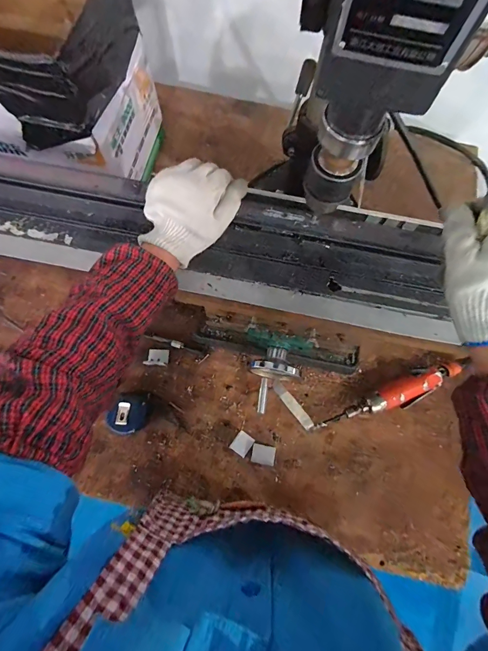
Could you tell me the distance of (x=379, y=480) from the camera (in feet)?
1.82

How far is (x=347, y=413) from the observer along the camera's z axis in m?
0.58

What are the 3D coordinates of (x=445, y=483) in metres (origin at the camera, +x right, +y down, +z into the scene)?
(0.333, 0.261, 0.546)

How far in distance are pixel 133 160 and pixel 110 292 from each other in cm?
41.7

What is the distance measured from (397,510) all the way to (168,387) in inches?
17.18

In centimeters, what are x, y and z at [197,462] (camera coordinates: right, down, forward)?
(-8.0, 23.4, 56.4)

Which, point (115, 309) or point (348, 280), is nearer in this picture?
point (115, 309)

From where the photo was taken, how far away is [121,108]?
547mm

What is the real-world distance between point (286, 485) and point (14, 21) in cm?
97.3

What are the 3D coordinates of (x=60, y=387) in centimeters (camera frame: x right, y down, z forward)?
(-14.7, 5.0, 26.5)

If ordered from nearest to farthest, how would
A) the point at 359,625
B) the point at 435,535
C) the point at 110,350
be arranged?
1. the point at 359,625
2. the point at 110,350
3. the point at 435,535

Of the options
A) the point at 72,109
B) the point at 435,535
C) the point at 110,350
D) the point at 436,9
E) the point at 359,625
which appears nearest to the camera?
the point at 436,9

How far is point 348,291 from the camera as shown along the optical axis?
18.33 inches

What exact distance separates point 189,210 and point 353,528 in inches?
21.54

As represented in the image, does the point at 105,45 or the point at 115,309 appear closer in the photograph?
the point at 115,309

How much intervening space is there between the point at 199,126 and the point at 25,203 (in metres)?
0.48

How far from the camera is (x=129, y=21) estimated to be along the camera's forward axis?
0.52m

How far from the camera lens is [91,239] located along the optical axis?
1.565ft

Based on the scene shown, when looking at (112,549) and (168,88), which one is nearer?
(112,549)

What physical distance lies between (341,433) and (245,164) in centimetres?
60.7

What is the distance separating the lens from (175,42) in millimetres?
813

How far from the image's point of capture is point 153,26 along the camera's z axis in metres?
0.80

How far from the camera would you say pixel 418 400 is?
0.59 m
